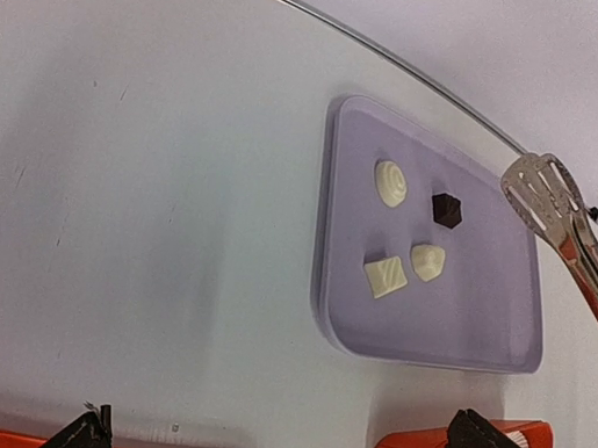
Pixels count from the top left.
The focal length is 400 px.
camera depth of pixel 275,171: 27.9 centimeters
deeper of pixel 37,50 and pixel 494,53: Pixel 494,53
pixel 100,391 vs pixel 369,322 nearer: Pixel 100,391
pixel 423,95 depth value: 41.4 centimeters
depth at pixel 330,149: 31.3 centimeters
